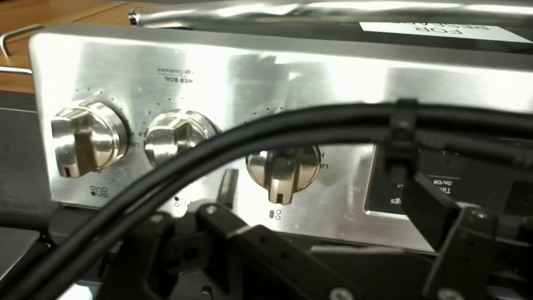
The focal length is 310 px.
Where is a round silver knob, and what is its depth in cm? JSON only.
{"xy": [180, 127], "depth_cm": 19.5}
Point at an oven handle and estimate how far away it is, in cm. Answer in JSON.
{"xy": [509, 13], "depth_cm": 26.0}
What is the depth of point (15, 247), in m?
0.363
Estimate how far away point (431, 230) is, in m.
0.136
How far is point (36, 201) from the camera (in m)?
0.370
